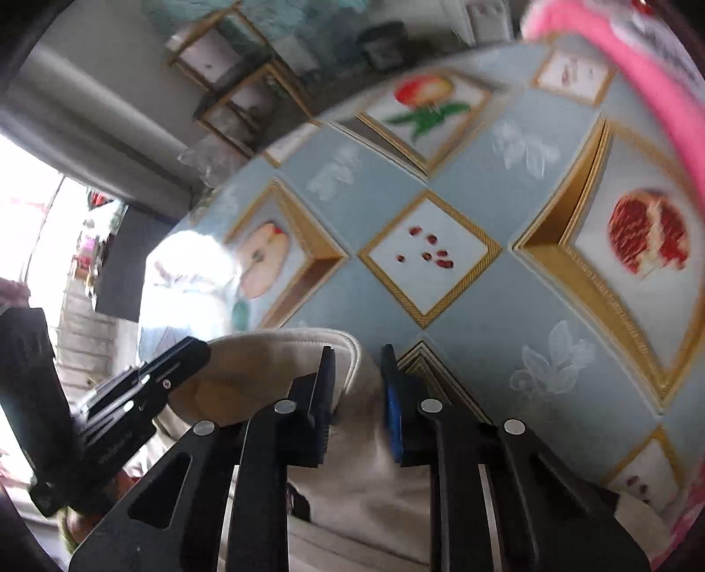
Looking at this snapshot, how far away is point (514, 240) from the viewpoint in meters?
0.14

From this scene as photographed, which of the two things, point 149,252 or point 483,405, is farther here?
point 149,252

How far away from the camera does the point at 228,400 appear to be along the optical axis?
16.3cm

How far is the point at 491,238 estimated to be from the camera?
150 millimetres

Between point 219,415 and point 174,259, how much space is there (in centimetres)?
26.3

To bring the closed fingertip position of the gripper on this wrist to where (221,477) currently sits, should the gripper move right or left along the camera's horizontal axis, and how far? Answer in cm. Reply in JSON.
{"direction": "left", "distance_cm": 3.9}

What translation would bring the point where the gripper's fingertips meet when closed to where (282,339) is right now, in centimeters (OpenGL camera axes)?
(-4.4, 0.8, -2.1)

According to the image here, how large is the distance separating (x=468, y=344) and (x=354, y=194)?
5.40 inches

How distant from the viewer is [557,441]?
9.8cm

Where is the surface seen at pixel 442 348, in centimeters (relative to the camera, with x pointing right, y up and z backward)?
(4.7, -3.3, -14.6)

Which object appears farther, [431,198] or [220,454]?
[431,198]

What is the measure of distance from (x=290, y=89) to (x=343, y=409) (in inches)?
43.60

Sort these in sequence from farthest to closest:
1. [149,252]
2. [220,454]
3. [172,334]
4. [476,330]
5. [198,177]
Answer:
[198,177] > [149,252] > [172,334] > [476,330] > [220,454]

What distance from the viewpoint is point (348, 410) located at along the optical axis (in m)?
0.10

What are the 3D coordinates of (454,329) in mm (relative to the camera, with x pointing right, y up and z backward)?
(54, -22, -146)

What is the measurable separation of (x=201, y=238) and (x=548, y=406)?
366mm

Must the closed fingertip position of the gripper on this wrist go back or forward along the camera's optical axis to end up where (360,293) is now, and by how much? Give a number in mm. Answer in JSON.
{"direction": "forward", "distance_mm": 50}

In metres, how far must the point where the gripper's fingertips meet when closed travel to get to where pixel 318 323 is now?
0.07

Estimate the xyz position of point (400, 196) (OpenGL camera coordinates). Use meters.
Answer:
(0.030, 0.067, -0.186)

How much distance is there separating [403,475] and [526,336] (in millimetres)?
95

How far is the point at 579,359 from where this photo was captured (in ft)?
0.34

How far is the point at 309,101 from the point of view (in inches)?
44.72

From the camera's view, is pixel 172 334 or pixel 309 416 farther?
pixel 172 334

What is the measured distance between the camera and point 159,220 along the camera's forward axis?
1.14 meters

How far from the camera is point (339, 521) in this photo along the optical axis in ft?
0.39

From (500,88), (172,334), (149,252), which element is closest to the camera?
(500,88)

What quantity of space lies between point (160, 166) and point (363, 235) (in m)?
1.71
